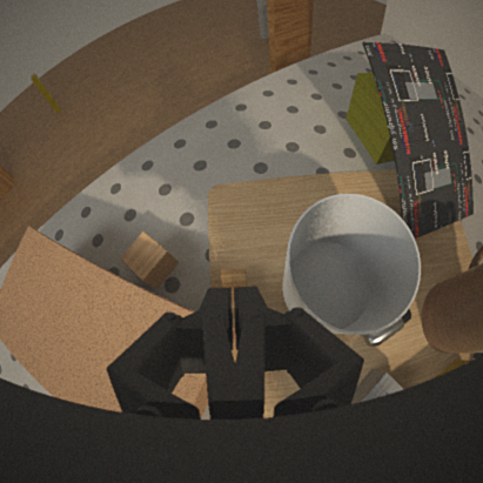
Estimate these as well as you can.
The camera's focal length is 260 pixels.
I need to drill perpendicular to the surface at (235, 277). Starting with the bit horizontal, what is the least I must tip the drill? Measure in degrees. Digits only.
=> 90
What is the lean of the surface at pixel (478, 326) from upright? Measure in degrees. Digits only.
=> 0
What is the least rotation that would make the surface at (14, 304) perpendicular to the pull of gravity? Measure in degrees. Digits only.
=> 0
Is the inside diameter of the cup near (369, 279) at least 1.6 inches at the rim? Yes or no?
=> Yes
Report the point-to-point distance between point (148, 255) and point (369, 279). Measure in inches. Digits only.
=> 8.1
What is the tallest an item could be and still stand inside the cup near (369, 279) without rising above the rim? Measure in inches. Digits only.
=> 3.2
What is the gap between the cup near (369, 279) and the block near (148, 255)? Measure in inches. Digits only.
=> 4.0
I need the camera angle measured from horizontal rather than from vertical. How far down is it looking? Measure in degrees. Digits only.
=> 68
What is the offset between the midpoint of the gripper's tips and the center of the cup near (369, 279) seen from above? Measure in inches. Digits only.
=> 3.2
